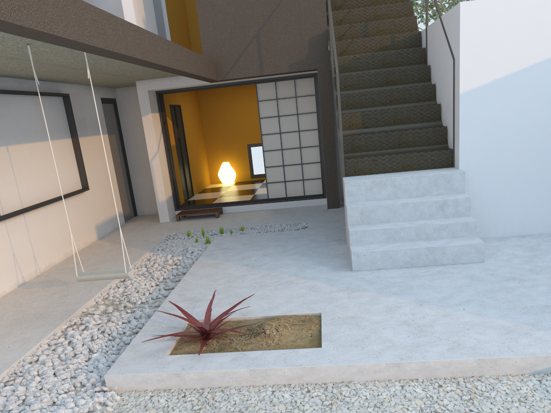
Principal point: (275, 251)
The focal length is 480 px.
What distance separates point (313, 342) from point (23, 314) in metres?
2.78

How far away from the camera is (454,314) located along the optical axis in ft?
10.7

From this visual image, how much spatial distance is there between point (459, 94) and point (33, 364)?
4329 millimetres

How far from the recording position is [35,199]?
5.52 meters

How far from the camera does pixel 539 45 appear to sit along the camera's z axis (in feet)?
14.3

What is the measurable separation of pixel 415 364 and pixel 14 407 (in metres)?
2.42

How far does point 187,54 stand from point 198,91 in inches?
200

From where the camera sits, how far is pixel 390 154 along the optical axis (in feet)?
16.5

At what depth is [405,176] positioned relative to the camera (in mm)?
4663

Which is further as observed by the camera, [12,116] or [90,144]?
[90,144]

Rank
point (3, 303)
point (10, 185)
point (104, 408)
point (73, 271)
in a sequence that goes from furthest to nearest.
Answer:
point (73, 271) > point (10, 185) > point (3, 303) > point (104, 408)

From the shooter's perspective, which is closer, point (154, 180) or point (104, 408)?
point (104, 408)

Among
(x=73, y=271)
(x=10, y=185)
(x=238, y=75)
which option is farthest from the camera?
(x=238, y=75)

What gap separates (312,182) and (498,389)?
5.58 metres

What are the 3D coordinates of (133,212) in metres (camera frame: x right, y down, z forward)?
(-2.53, -0.69, 8.45)

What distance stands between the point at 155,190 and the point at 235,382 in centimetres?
530

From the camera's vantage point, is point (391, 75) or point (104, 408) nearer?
point (104, 408)

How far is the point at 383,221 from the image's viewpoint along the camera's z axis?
4.58 m

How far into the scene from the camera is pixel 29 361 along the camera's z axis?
343cm

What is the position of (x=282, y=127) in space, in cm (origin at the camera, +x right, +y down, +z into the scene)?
(12, -198, 759)

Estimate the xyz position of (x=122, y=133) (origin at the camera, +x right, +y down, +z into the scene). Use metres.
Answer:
(-2.63, -2.03, 8.19)

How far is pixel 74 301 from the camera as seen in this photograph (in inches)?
177

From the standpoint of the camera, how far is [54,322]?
404cm
